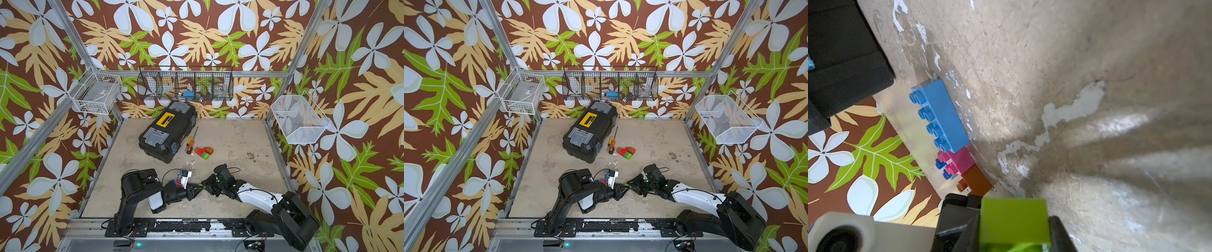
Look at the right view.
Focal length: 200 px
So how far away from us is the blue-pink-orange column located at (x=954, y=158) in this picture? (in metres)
About 0.211 metres

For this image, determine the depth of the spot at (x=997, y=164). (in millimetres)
About 181 millimetres

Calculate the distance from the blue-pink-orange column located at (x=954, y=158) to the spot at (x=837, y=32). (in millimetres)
About 194 millimetres

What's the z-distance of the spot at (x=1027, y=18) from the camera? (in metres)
About 0.080 metres

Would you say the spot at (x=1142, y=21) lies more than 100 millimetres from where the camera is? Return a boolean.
False

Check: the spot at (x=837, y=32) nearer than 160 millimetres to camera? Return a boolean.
False

